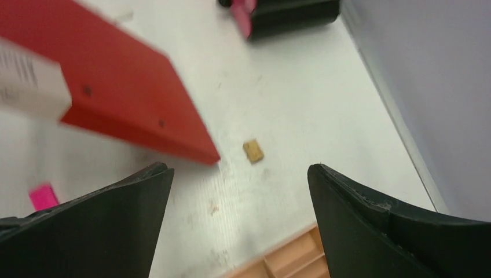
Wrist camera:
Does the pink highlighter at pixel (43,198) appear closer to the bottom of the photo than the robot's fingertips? yes
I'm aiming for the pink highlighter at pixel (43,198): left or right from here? left
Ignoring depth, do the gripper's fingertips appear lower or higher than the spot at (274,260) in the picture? higher
